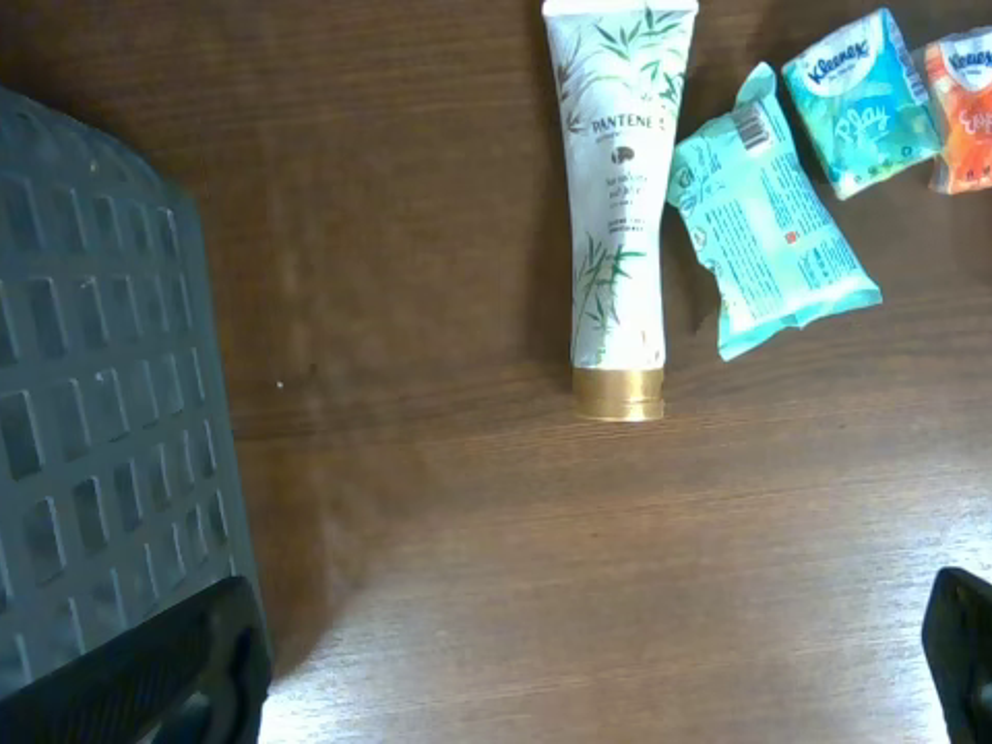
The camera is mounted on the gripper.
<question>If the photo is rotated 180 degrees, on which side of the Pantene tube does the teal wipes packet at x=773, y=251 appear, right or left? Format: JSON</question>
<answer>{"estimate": "left"}</answer>
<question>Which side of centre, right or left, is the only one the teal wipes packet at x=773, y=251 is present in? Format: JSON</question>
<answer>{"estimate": "right"}</answer>
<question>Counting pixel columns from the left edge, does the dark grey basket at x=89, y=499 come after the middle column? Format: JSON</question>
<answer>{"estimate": "no"}</answer>
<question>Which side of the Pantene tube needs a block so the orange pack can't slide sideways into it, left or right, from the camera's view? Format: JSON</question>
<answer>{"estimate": "right"}</answer>
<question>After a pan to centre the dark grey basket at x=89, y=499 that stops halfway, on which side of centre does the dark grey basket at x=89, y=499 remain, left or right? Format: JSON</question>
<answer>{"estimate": "left"}</answer>
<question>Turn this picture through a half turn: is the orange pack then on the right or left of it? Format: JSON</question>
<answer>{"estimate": "left"}</answer>
